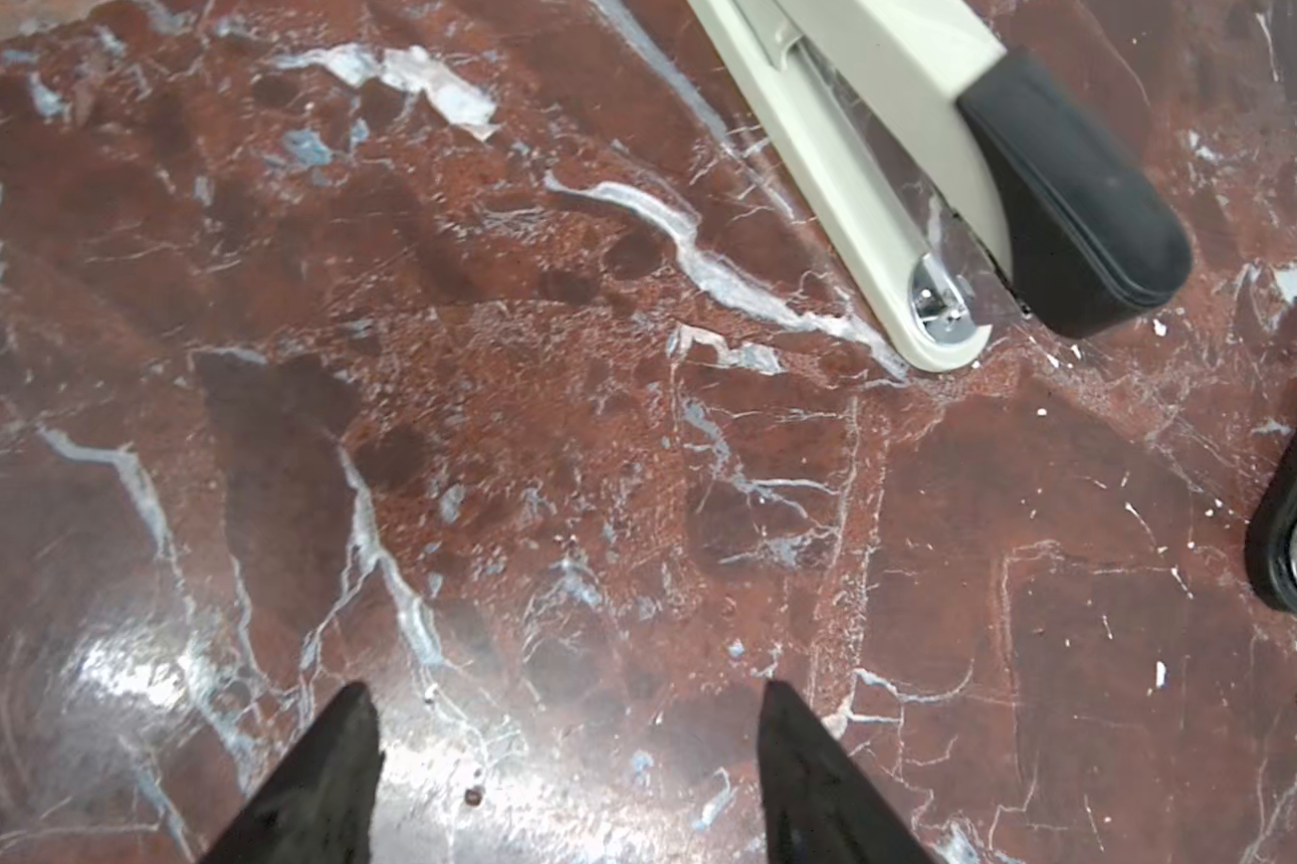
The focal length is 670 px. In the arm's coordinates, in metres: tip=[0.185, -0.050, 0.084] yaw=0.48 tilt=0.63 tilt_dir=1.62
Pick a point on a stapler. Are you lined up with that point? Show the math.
Stapler: at (823, 6)
Going straight down, the gripper lands at: (468, 588)
Error right in the image: about 0.084 m
Error up in the image: about 0.138 m
Image right, in the arm's axes = (cos(yaw), sin(yaw)) = (cos(0.48), sin(0.48)) = (0.887, 0.462)
Image up, in the arm's axes = (-sin(yaw), cos(yaw)) = (-0.462, 0.887)
Move = error right * image right + error up * image up = 0.084 * (0.887, 0.462) + 0.138 * (-0.462, 0.887) = (0.011, 0.161) m
New position = tip + move = (0.185, -0.050) + (0.011, 0.161) = (0.196, 0.111) m
Distance to move = sqrt(0.011^2 + 0.161^2) = 0.161 m
Lined up (within 0.02 m)? 0.161 >= 0.02, so no
